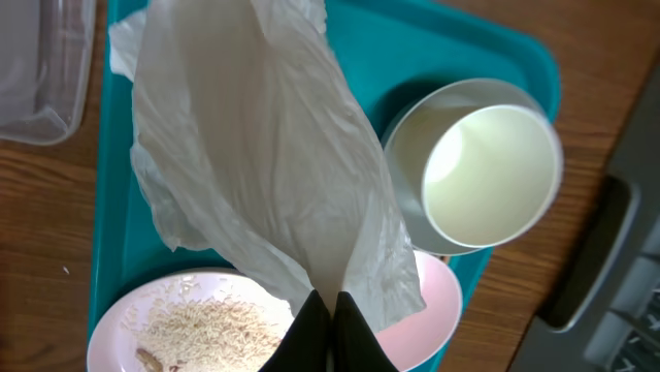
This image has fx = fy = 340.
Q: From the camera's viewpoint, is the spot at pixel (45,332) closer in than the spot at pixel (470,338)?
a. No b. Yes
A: b
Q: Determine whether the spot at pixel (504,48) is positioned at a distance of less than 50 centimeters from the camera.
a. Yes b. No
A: a
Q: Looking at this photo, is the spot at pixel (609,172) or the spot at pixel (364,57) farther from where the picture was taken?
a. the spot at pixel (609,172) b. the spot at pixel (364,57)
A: a
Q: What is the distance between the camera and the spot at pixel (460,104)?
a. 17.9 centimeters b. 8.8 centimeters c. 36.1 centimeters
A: a
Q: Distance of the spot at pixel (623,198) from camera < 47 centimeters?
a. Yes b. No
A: a
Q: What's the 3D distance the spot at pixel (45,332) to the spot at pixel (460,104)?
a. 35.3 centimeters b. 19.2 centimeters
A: a
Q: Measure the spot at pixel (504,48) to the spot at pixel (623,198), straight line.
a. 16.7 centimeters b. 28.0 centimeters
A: a
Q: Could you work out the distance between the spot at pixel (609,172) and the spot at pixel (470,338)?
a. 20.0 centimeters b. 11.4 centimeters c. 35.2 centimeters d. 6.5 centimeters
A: a
